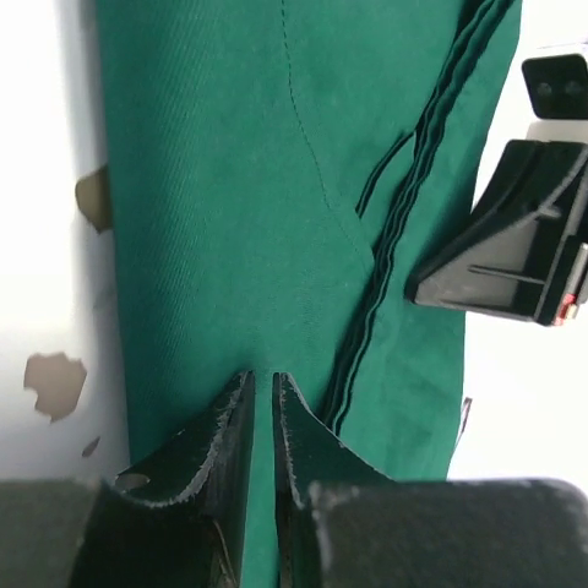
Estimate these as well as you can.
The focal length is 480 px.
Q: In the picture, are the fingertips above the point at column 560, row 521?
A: Yes.
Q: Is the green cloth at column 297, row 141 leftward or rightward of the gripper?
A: My answer: right.
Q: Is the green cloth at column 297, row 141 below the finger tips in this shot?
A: No.
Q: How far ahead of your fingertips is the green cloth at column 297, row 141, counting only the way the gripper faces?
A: That'd be 2.0 inches.
